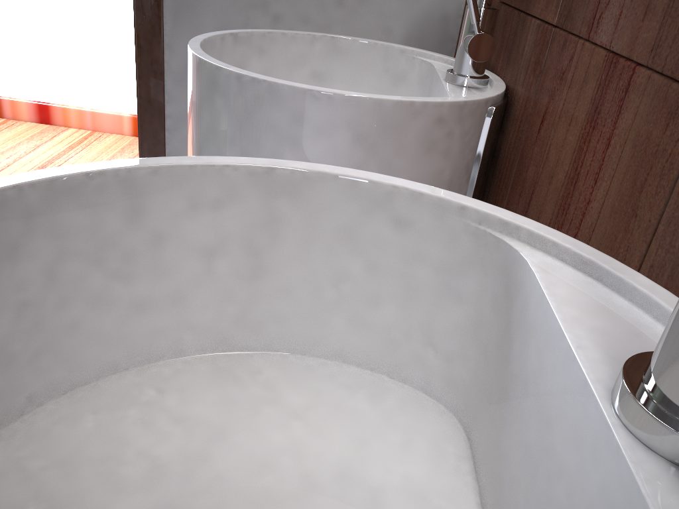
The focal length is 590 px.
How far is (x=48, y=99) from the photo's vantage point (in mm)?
2925

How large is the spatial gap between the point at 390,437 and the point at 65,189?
26cm

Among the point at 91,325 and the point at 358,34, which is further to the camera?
the point at 358,34

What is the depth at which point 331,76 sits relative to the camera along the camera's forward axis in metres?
0.98

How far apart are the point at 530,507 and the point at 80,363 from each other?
11.5 inches

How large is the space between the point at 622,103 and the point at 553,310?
0.21 meters

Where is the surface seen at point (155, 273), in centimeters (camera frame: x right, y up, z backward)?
(-13, -1, -40)

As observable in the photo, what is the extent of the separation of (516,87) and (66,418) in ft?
1.96

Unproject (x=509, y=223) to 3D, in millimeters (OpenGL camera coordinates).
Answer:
(104, 19, -358)

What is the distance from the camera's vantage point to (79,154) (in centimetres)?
267

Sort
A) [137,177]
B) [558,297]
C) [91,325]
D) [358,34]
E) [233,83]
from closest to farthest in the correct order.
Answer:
[558,297] < [137,177] < [91,325] < [233,83] < [358,34]

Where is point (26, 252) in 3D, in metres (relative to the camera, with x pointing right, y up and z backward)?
(-0.18, 0.00, -0.33)

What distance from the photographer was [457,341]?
41 cm

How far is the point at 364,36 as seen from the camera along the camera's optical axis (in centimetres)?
121

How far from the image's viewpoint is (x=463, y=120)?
656 mm

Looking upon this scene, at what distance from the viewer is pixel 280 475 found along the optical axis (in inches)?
14.1

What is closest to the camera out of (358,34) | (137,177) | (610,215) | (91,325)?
(137,177)

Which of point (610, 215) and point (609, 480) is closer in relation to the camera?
point (609, 480)

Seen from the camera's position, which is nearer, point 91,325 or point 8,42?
point 91,325

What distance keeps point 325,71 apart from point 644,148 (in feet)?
2.20

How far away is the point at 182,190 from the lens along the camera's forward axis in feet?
1.25

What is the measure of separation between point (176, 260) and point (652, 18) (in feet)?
1.19

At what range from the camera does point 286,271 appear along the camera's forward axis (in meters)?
0.43
